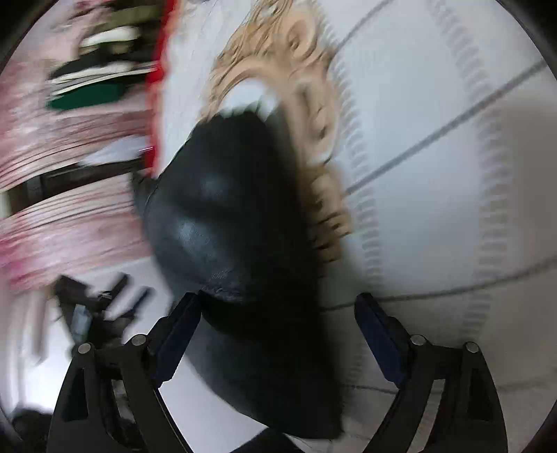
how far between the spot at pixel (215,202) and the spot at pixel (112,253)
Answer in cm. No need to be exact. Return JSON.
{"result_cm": 216}
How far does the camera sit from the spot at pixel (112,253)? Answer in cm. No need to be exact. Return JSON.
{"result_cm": 161}
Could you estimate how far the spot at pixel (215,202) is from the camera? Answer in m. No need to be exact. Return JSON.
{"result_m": 0.09}
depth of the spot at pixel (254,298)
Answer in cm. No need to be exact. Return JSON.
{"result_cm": 9}
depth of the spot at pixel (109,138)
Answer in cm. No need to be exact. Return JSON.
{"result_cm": 116}
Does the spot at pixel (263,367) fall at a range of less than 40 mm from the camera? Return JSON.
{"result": false}
